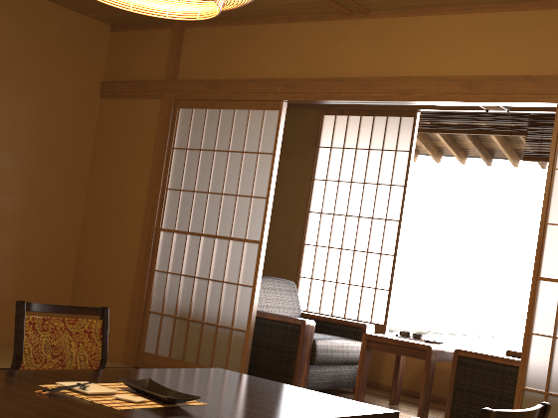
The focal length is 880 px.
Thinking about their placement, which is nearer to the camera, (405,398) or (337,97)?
(337,97)

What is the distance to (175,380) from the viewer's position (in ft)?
11.6

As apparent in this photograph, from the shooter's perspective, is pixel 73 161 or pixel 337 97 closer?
pixel 337 97

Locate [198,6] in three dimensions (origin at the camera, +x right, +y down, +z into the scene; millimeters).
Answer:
(-290, -741, 3334)

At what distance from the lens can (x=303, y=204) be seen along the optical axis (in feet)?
25.5

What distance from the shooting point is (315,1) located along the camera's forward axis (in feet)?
18.0

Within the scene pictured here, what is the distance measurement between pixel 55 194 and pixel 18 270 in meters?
0.63

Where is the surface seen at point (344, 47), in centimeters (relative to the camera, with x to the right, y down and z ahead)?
(41, -101, 557)

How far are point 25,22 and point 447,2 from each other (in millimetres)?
3057

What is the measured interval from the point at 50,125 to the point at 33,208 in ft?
2.01

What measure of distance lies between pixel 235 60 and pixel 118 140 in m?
1.21

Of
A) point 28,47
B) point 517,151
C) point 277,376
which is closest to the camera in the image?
point 277,376

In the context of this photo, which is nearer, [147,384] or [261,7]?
[147,384]

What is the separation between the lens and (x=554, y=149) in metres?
4.61

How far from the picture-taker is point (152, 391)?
3.14 m

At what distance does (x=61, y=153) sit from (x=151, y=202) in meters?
0.83

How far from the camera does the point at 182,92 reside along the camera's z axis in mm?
6421

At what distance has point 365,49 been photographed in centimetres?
547

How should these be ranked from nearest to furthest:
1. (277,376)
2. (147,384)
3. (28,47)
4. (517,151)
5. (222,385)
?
(147,384) < (222,385) < (277,376) < (28,47) < (517,151)

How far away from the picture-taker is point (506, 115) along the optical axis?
670 cm

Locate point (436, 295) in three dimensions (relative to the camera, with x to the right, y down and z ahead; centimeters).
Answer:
(246, 135, 1362)

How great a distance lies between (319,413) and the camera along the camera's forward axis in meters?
3.18

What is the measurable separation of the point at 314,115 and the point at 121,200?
6.60 feet
